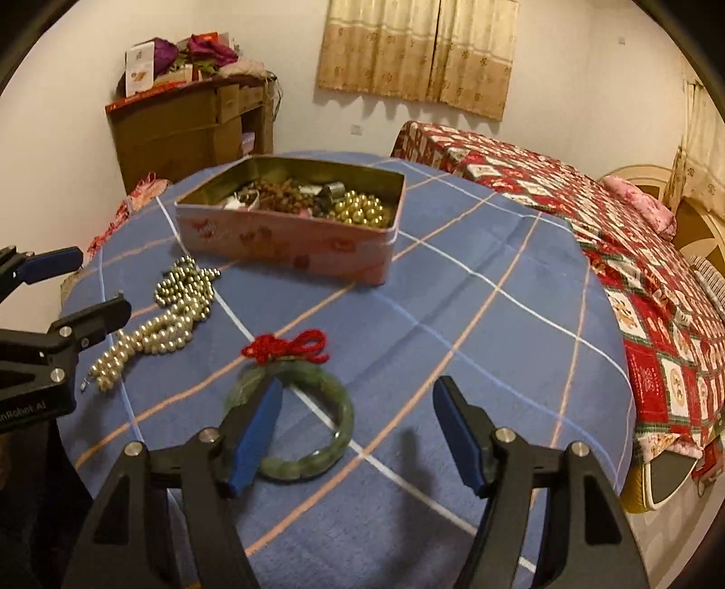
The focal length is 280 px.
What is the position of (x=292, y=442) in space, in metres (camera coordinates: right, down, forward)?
(-0.031, 0.067, 0.126)

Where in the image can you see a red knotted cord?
(286, 347)

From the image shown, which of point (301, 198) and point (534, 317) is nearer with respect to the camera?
point (534, 317)

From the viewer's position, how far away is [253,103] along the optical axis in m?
1.270

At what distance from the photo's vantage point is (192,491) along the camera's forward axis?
0.160 ft

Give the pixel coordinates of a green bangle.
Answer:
(295, 422)

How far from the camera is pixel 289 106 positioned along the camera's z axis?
5.703 ft

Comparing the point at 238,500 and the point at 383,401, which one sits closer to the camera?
the point at 238,500

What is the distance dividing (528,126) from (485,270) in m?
2.654

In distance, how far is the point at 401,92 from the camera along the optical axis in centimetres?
162.8

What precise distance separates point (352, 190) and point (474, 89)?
2265 millimetres

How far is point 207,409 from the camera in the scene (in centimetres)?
13.1

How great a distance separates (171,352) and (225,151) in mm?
1259

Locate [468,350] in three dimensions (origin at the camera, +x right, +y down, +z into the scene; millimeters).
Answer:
(79, 28, 179)

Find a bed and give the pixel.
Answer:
(644, 272)

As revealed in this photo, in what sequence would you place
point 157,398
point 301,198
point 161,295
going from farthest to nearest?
point 301,198, point 161,295, point 157,398

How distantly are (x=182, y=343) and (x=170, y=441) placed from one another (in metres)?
0.069

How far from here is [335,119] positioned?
6.102ft

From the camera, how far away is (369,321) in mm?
191

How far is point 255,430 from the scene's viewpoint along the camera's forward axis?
83mm
